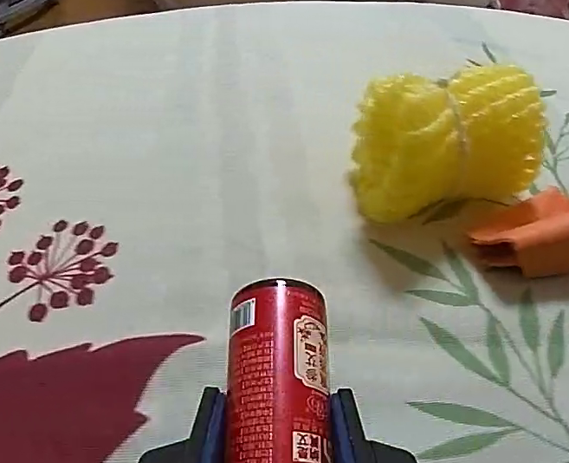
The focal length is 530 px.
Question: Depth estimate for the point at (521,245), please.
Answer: The point at (521,245) appears at a camera distance of 15.3 cm.

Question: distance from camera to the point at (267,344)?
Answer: From where the picture was taken, the point at (267,344) is about 11.1 cm away.

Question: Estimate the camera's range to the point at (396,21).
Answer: In camera coordinates, the point at (396,21) has a depth of 31.0 cm.

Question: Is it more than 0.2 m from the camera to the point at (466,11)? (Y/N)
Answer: Y.

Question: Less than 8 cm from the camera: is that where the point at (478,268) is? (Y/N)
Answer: N.

